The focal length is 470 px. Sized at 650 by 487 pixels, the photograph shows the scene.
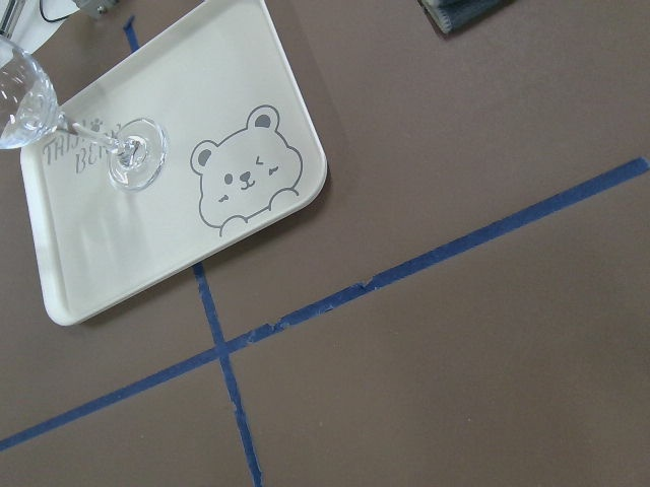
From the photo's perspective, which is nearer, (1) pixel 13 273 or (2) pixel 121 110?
(2) pixel 121 110

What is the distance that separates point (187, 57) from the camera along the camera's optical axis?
1.433 feet

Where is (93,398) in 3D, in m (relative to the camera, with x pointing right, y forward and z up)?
(-0.210, 0.423, -0.141)

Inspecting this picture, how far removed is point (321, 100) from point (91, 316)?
28.1 cm

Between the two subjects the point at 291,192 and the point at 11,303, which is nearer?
the point at 291,192

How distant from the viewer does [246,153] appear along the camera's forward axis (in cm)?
39.5

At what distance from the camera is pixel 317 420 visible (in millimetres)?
339

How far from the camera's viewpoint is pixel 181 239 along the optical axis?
408 millimetres

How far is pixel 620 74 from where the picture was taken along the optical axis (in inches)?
11.66

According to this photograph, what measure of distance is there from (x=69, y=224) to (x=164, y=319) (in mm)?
155

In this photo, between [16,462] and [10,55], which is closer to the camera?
[10,55]

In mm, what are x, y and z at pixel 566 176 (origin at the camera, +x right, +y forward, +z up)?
(153, 299, 42)

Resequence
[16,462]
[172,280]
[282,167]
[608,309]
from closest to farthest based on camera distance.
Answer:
[608,309], [282,167], [172,280], [16,462]

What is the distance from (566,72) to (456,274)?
5.96 inches

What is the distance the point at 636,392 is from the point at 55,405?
0.47 meters

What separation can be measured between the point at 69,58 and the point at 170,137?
0.18 meters

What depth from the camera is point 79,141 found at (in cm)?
47.9

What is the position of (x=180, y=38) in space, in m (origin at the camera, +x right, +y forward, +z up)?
(-0.137, 0.441, 0.192)

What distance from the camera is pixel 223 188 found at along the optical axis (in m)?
0.40

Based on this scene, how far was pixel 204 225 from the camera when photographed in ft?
1.31

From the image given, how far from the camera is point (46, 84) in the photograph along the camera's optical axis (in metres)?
0.33

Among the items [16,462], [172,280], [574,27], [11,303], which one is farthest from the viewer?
[11,303]

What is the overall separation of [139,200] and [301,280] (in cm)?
18.3
